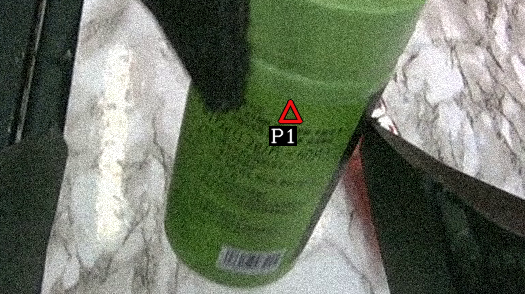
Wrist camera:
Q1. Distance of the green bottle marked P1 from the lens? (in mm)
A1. 119

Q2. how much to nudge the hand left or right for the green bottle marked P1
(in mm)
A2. right: 19

